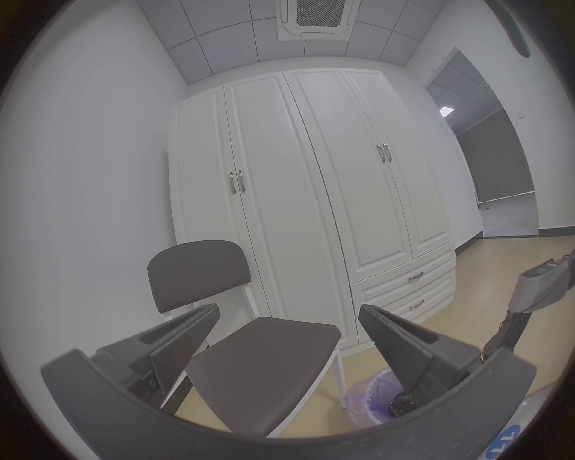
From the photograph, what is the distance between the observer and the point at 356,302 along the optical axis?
0.69m

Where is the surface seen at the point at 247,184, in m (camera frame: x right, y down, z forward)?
(-0.188, -0.218, 0.714)

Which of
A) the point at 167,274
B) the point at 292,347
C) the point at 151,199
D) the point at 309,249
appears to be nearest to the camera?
the point at 292,347

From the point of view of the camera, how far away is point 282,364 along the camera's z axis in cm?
30.5

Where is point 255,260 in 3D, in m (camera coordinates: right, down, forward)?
(-0.144, 0.136, 0.699)

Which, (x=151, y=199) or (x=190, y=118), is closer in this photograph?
(x=190, y=118)

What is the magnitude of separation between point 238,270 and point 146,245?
615mm

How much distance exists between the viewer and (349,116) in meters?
0.73

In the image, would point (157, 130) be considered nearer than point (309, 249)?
No

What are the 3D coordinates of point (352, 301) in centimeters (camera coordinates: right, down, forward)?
(32.1, 34.9, 69.0)

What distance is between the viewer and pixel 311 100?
0.73 metres

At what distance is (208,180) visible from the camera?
2.348ft

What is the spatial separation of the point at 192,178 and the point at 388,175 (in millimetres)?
1041

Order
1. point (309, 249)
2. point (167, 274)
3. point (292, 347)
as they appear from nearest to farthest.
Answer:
point (292, 347) → point (167, 274) → point (309, 249)

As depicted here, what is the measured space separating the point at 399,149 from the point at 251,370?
1185mm

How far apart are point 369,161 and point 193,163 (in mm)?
936

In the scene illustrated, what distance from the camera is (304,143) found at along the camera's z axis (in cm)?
72.3

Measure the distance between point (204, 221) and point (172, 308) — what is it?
433 mm

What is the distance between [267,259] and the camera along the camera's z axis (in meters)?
0.70

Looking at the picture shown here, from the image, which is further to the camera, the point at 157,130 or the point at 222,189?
the point at 157,130

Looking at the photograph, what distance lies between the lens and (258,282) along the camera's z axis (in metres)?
0.69

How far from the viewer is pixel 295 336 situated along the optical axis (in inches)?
16.52

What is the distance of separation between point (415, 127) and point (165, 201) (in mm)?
1808
